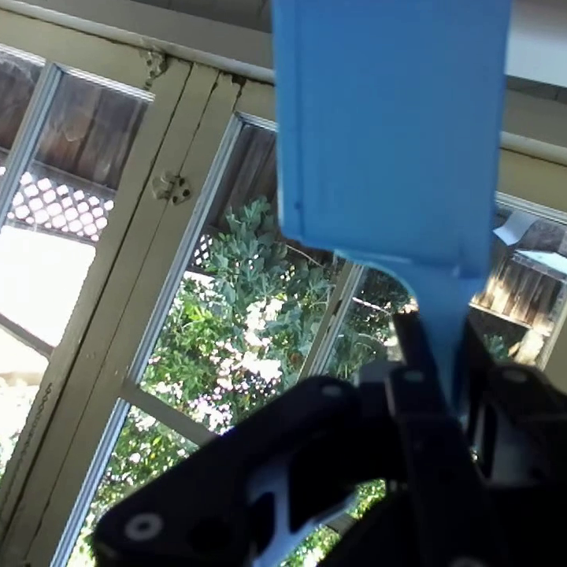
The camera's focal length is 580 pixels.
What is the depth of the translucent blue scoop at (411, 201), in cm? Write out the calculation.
Physical size ≈ 5.4 cm
Opposite edges: (280, 201), (494, 201)
Size in the image = 494 - 280 = 214 px
Depth = focal length * physical size / size in the image = 580 * 5.4 / 214 = 14.6 cm
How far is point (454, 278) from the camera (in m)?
0.150
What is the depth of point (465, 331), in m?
0.151
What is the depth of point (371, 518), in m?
0.088
